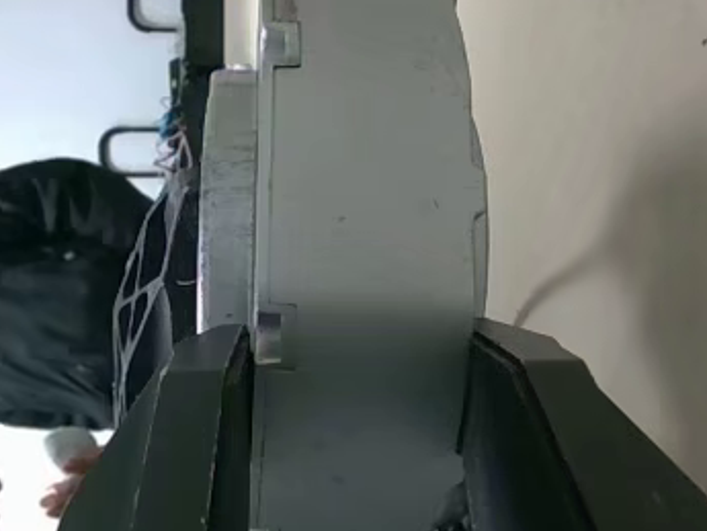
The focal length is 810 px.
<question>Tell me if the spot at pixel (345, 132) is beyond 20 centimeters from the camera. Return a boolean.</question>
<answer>False</answer>
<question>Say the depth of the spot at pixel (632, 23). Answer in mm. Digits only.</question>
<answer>217</answer>
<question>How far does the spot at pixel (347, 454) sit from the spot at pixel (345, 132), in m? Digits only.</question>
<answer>0.039</answer>
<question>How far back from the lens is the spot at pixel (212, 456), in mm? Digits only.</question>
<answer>68</answer>
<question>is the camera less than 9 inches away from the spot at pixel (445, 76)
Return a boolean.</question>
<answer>True</answer>
